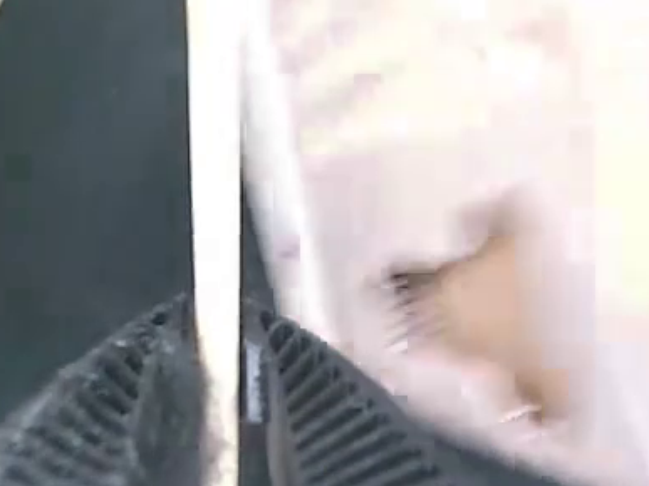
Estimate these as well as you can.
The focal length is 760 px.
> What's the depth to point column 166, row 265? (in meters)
Close to 0.236 m.
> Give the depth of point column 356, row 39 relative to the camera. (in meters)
0.181 m.
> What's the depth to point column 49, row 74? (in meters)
It's roughly 0.226 m from the lens.
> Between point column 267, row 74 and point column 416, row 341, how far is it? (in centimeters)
Somewhere around 9.3 cm.
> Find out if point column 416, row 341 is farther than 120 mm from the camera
Yes
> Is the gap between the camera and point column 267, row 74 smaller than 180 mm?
No
